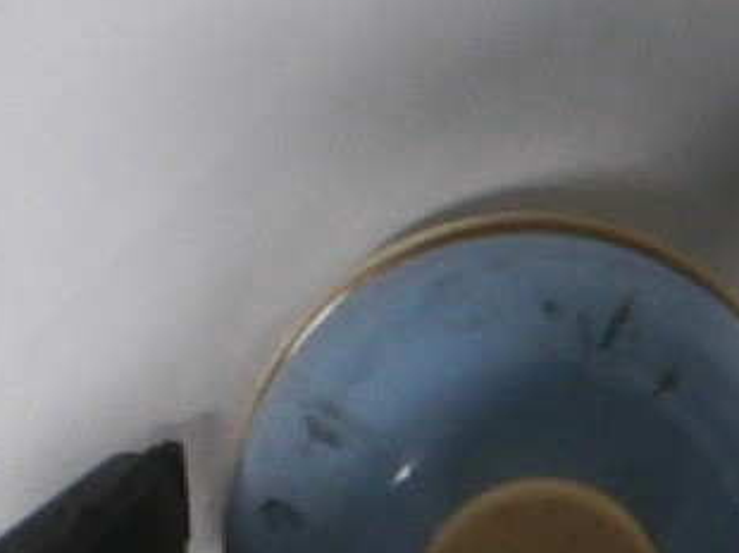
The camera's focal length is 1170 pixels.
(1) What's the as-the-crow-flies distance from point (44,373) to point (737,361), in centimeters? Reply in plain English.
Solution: Point (737,361) lies at a distance from point (44,373) of about 8 cm.
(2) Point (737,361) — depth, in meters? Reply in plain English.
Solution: Point (737,361) appears at a camera distance of 0.10 m.
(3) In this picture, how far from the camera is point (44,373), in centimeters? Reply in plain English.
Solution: The camera is separated from point (44,373) by 14 cm.
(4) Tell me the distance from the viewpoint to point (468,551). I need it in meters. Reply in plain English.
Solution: The range from the camera to point (468,551) is 0.10 m.
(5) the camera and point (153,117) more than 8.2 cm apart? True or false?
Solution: true
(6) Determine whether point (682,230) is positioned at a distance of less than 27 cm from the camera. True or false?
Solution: true
